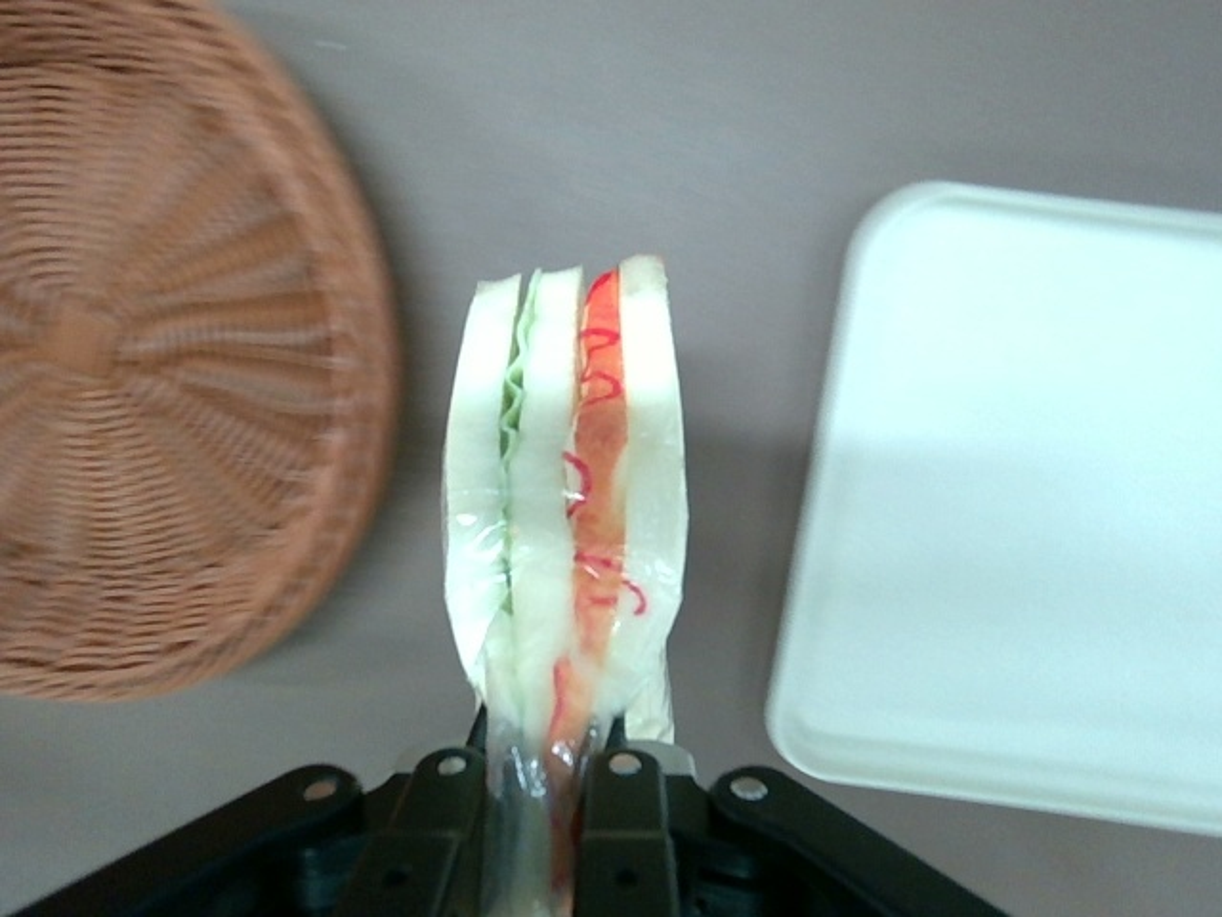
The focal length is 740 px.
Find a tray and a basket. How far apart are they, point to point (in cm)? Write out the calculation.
Tray: pixel (1032, 497), depth ≈ 32.1 cm
Basket: pixel (163, 383), depth ≈ 31.6 cm
Difference across the image ≈ 37.9 cm
Depth difference = 32.1 - 31.6 = 0.5 cm
Distance = sqrt(difference across the image^2 + depth difference^2) = sqrt(37.9^2 + 0.5^2) = 37.9 cm
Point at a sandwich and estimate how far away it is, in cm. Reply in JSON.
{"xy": [564, 518], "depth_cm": 13.7}
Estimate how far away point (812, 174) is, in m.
0.299
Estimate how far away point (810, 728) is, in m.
0.349
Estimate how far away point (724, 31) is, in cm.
28.9
